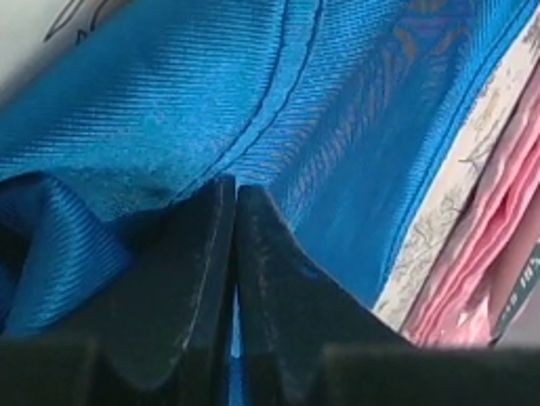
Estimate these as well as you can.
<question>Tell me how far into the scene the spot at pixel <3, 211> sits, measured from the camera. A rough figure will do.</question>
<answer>~4 inches.</answer>
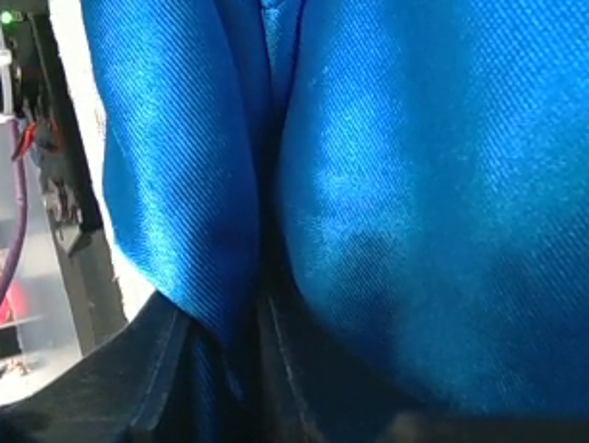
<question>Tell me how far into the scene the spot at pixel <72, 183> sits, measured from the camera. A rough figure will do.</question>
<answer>~12 inches.</answer>
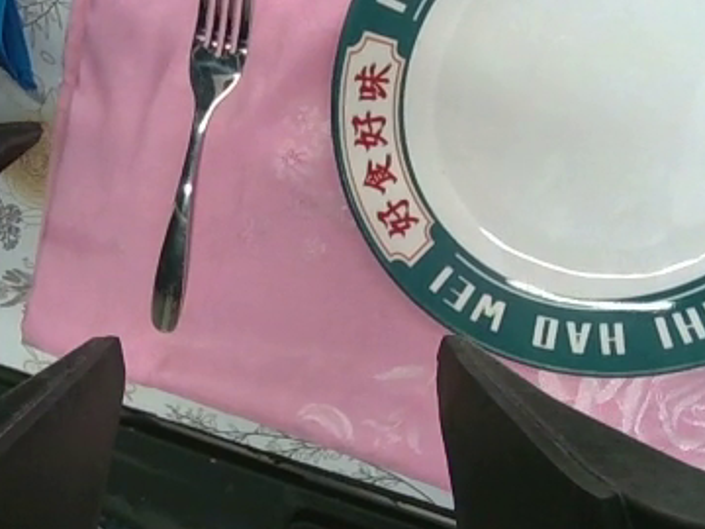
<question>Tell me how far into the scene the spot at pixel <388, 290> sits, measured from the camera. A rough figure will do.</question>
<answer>~13 inches.</answer>
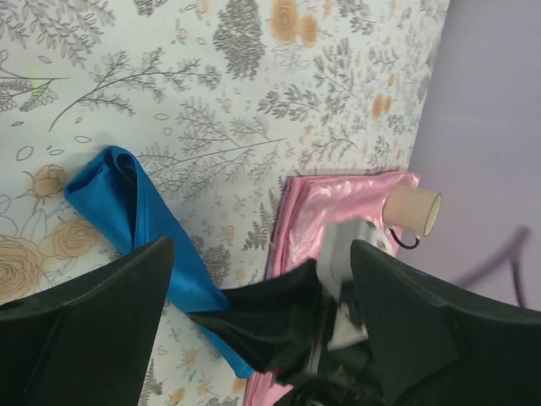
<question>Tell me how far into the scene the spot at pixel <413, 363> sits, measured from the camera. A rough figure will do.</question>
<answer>~3 inches.</answer>
